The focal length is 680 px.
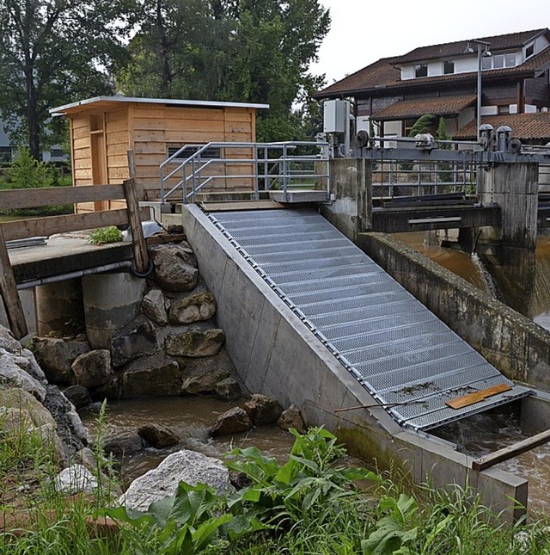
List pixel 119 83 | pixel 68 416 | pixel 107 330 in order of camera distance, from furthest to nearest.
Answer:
pixel 119 83, pixel 107 330, pixel 68 416

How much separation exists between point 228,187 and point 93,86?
890 inches

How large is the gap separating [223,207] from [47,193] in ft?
13.0

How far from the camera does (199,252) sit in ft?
40.3

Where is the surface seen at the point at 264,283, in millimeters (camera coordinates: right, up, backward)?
(-172, -96, -10969)

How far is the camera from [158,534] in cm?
336

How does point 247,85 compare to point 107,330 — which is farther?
point 247,85

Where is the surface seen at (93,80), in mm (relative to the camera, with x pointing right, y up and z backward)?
(-9625, 10421, -36250)

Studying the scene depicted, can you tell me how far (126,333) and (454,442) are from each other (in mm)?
5563

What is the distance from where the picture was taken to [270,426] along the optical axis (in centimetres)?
977

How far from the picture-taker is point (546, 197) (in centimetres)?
1803

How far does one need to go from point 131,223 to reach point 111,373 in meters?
2.52

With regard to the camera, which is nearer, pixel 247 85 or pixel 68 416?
pixel 68 416

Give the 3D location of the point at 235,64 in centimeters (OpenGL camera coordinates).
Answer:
(-197, 1071, -3441)

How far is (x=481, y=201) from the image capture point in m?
16.1

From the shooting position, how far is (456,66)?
3956cm

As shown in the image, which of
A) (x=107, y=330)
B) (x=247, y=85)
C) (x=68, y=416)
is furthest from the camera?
(x=247, y=85)

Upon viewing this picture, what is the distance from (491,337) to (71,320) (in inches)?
288

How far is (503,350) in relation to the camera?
10.5 metres

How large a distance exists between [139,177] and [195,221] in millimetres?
3731

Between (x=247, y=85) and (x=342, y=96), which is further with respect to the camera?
(x=342, y=96)

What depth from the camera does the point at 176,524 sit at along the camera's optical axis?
3504 millimetres

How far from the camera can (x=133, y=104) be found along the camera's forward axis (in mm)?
15344
